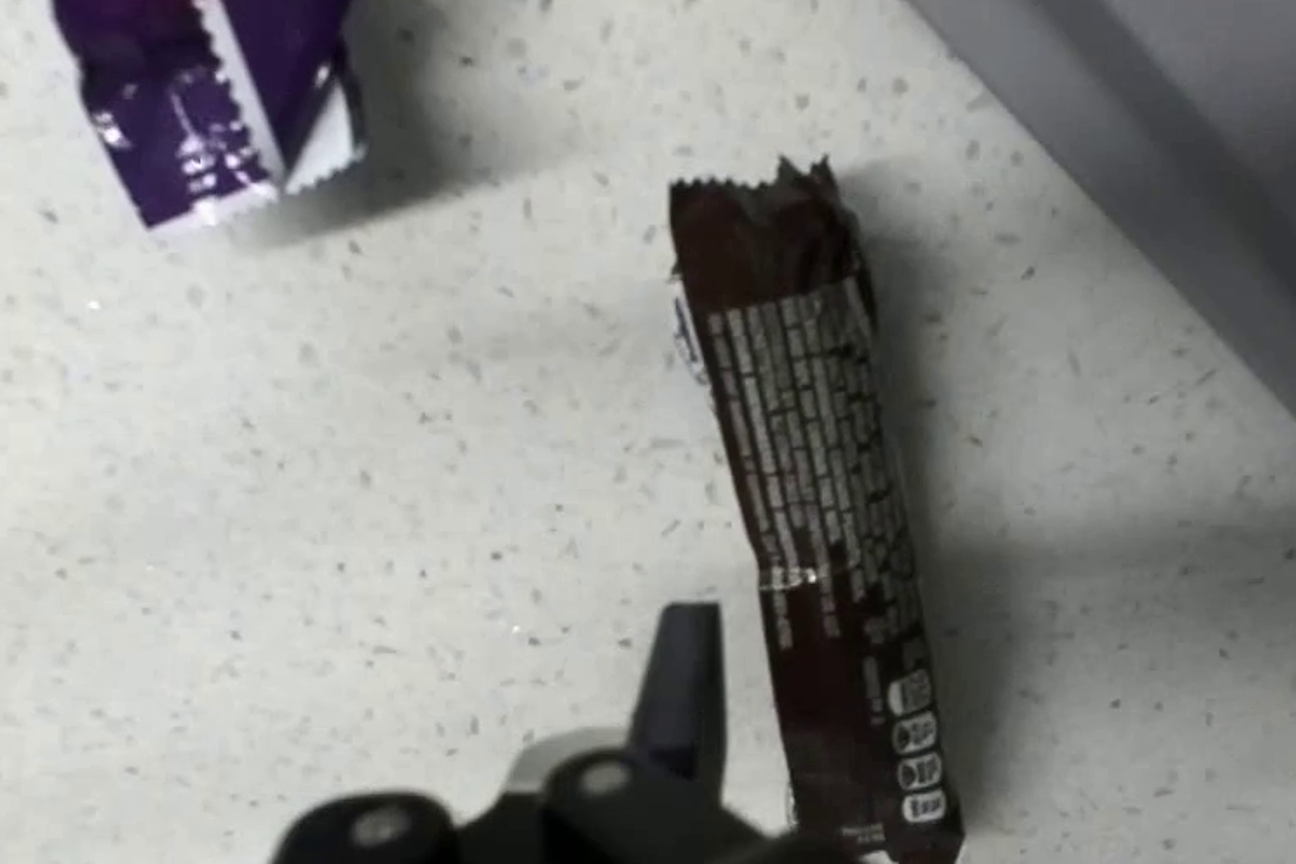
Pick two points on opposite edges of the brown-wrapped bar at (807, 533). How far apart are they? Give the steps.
Actual size ~ 2.6 cm
Endpoints: (749, 543), (906, 517)
Size in the image = sqrt((906 - 749)**2 + (543 - 517)**2) = 159 px
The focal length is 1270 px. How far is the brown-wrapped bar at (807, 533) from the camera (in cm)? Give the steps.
Distance from the camera = focal length * actual size / size in the image = 1270 * 2.6 / 159 = 20.8 cm
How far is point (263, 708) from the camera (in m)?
0.253
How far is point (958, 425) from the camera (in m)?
0.225
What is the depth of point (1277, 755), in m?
0.258
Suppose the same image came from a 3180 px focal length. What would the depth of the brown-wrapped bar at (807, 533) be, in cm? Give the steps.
Distance from the camera = focal length * actual size / size in the image = 3180 * 2.6 / 159 = 52.0 cm
